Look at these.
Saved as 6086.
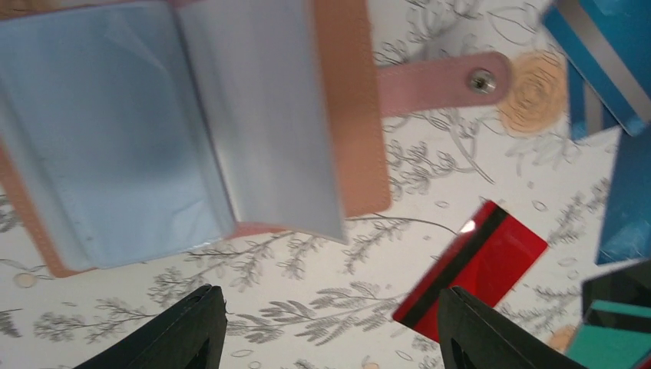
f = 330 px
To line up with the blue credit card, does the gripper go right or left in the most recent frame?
right

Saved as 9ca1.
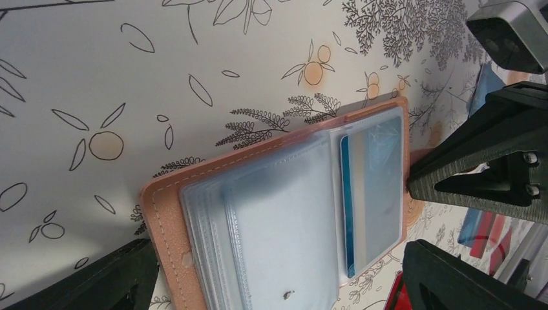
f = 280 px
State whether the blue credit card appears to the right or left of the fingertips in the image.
right

